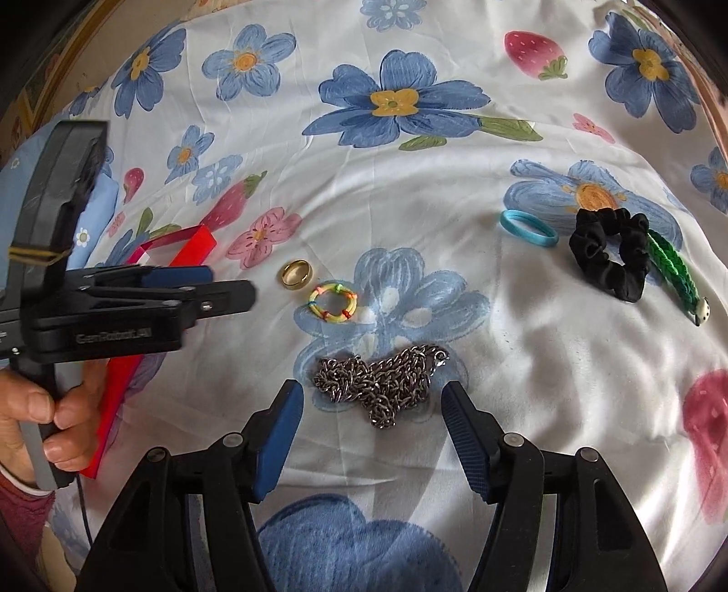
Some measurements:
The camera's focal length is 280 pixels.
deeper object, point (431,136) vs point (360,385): point (431,136)
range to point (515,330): 0.13 m
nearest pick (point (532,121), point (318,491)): point (318,491)
